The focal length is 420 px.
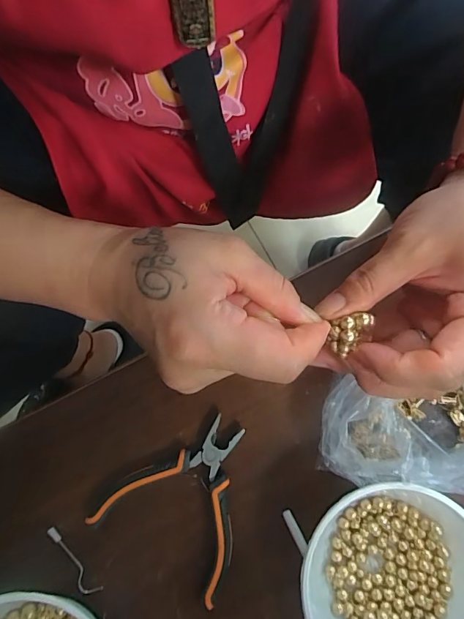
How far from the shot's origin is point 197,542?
0.285 meters

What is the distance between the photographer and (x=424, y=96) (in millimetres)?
368

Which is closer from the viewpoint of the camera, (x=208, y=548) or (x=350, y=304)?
(x=350, y=304)

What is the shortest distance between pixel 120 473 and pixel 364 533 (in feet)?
0.561

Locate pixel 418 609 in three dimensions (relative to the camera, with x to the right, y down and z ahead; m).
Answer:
(0.119, 0.191, 0.266)

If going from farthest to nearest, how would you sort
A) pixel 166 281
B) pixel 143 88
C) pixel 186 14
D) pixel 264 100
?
pixel 264 100
pixel 143 88
pixel 186 14
pixel 166 281

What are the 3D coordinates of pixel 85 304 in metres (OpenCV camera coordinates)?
(-0.075, -0.002, 0.214)

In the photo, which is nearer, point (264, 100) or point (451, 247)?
point (451, 247)

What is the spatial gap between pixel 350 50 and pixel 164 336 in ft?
1.130

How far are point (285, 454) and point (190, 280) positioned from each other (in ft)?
0.575

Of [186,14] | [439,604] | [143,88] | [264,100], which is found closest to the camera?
[186,14]

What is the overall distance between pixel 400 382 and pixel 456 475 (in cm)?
11.7

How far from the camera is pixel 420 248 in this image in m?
0.210

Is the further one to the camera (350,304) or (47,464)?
(47,464)

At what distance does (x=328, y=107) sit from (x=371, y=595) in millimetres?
385

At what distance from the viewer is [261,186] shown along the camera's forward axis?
455 mm

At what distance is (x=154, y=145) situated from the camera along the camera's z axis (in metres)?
0.399

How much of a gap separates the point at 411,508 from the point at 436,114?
326mm

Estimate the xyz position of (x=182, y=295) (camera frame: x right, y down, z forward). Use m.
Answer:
(-0.021, -0.006, 0.175)

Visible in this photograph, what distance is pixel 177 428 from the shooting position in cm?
30.0

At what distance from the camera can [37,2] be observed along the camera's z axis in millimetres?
186

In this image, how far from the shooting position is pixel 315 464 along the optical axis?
29.3 centimetres

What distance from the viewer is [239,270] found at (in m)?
0.198
